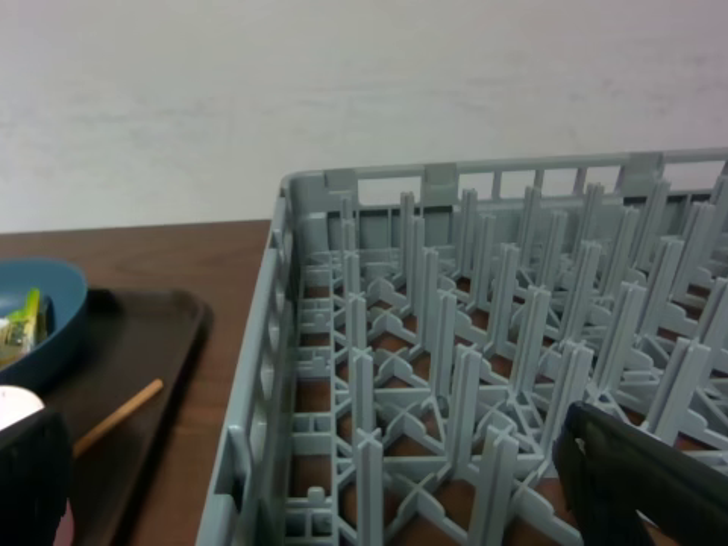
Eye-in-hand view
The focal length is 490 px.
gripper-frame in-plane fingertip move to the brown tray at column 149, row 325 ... left by 14.1 centimetres; down by 15.6 centimetres
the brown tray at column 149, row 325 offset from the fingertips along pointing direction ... 30.7 centimetres
